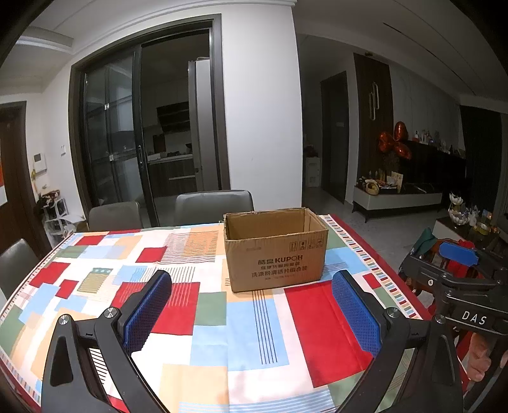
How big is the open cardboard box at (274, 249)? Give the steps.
Real size ≈ 22.8 cm
Endpoints: (225, 253), (326, 245)
Size in the image = √((326 - 225)² + (253 - 245)²) = 101 px
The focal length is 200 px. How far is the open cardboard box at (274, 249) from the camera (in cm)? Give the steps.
Distance from the camera = focal length · real size / size in the image = 200 · 22.8 / 101 = 45.1 cm
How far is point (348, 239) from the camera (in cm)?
64.5
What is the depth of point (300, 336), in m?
0.33
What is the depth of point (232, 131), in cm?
136.7
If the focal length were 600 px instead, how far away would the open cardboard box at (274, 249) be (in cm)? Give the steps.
Distance from the camera = focal length · real size / size in the image = 600 · 22.8 / 101 = 135.4 cm
